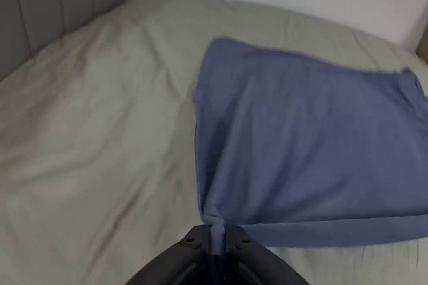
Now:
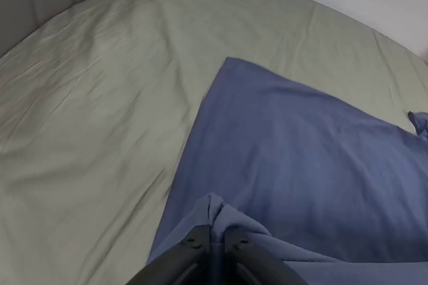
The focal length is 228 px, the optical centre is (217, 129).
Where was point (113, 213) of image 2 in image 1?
[115, 199]
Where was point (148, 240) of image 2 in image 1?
[153, 221]
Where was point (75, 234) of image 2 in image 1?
[77, 224]
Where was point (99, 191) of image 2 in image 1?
[101, 181]
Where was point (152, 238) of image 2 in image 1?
[157, 219]
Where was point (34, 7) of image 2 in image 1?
[28, 36]
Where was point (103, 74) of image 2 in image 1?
[98, 85]
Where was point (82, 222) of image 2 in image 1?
[84, 211]
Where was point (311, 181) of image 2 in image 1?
[310, 152]
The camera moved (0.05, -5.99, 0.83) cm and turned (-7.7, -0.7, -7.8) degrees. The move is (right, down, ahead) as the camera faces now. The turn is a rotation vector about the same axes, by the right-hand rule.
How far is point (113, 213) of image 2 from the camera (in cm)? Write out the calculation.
Match in image 1: (115, 199)
Lens distortion: too large to triangulate
Estimated depth: about 21.4 cm
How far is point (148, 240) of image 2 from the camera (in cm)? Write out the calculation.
Match in image 1: (153, 221)
Lens distortion: too large to triangulate
Estimated depth: about 20.4 cm
